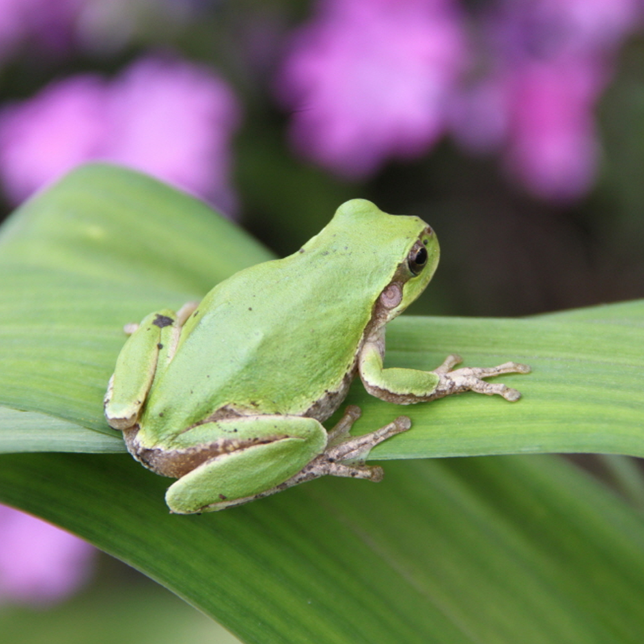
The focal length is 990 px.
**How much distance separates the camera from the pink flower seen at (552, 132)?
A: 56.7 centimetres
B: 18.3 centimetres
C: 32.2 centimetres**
B

